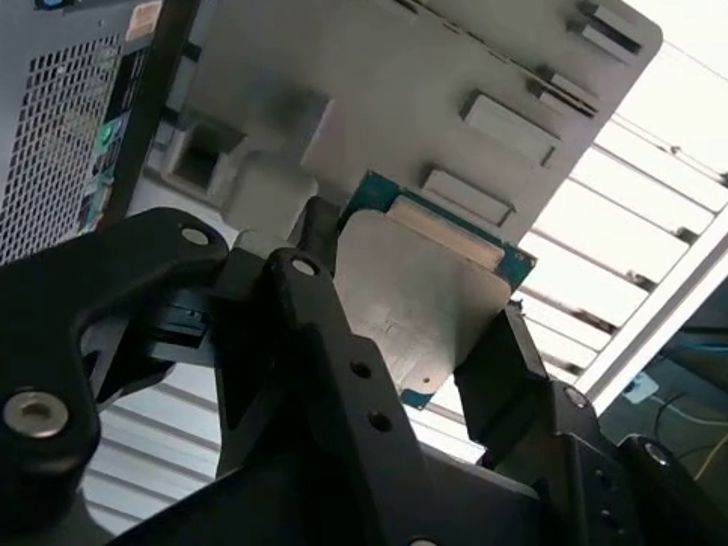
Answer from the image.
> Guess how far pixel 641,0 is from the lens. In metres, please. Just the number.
0.316
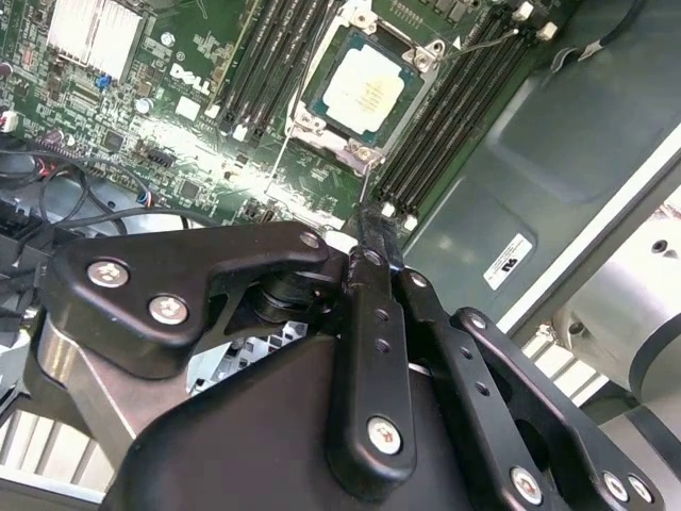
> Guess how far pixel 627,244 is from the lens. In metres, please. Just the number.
0.346
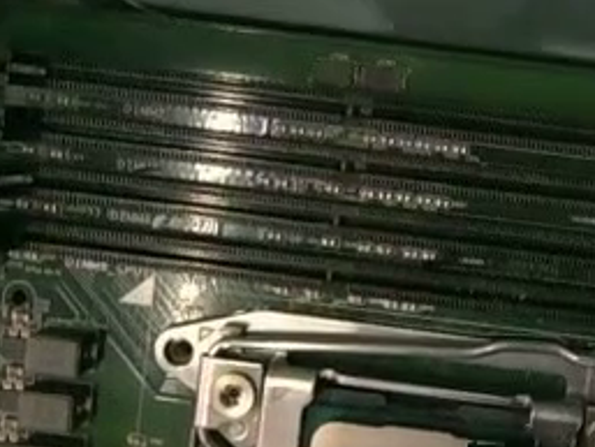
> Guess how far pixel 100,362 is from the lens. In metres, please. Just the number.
0.189
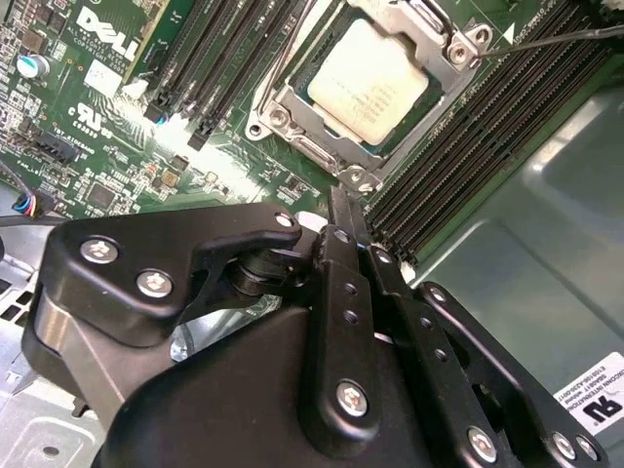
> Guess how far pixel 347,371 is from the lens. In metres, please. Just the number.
0.067
